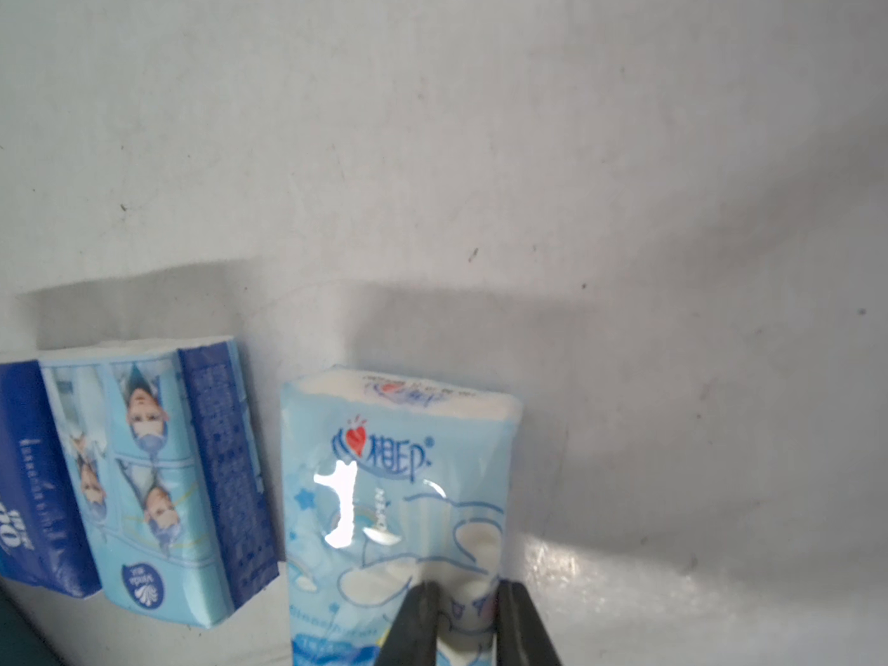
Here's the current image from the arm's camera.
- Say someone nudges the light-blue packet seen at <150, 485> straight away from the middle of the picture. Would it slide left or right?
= left
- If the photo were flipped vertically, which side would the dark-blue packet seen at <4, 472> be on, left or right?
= left
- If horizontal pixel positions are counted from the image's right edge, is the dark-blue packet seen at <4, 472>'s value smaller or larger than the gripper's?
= larger
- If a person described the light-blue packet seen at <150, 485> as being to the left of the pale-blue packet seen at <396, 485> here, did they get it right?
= yes
